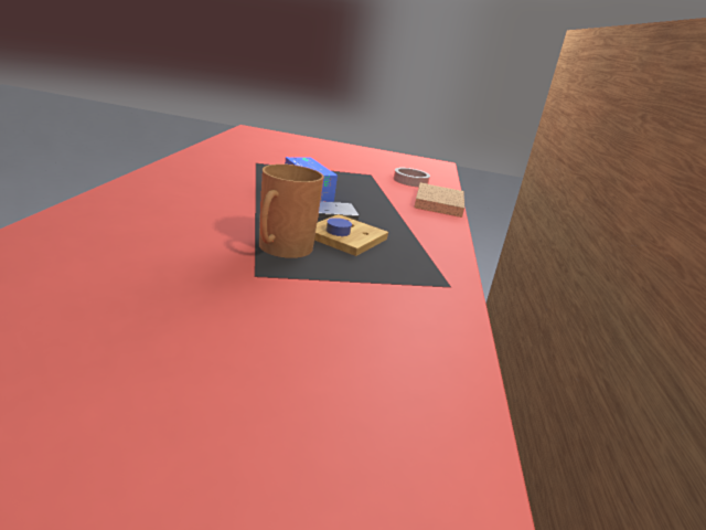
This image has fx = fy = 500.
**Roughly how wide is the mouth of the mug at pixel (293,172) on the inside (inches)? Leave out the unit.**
3

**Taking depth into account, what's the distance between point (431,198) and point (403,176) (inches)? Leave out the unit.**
7

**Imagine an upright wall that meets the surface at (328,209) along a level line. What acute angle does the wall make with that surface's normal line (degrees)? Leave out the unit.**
2

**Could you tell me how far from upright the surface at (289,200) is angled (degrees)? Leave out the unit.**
1

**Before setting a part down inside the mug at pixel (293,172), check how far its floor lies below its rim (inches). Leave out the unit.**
5

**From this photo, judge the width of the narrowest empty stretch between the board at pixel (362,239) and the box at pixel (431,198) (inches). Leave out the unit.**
9

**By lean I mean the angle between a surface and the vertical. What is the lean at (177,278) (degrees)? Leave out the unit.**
90

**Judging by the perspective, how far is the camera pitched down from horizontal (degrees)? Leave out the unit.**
25

